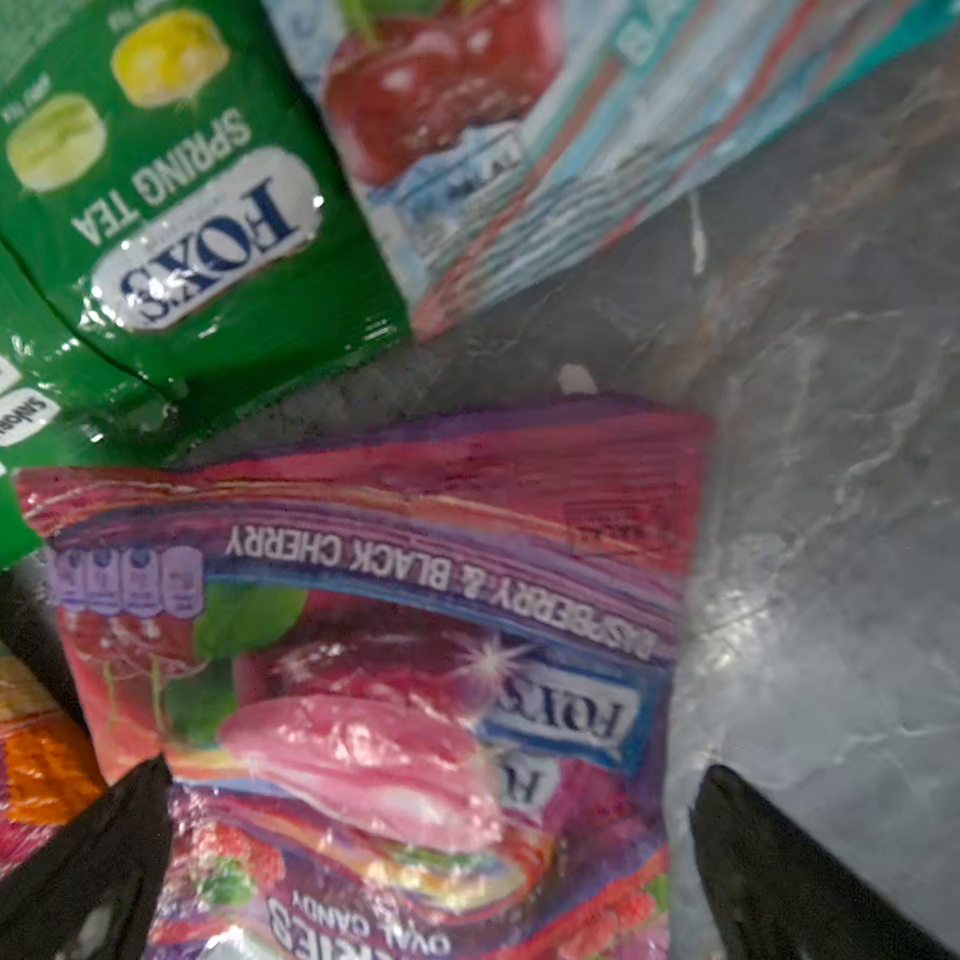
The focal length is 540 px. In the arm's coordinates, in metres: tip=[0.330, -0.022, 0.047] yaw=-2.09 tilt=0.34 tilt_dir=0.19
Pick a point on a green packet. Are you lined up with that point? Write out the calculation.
Green packet: at (164, 209)
Spot straight below the gripper: (428, 786)
Error right in the image ≈ -0.048 m
Error up in the image ≈ 0.091 m
Image right, in the arm's axes = (cos(yaw), sin(yaw)) = (cos(-2.09), sin(-2.09)) = (-0.496, -0.868)
Image up, in the arm's axes = (-sin(yaw), cos(yaw)) = (0.868, -0.496)
Move = error right * image right + error up * image up = -0.048 * (-0.496, -0.868) + 0.091 * (0.868, -0.496) = (0.103, -0.003) m
New position = tip + move = (0.330, -0.022) + (0.103, -0.003) = (0.433, -0.025) m
Distance to move = sqrt(0.103^2 + (-0.003)^2) = 0.103 m
Lined up (within 0.02 m)? 0.103 >= 0.02, so no
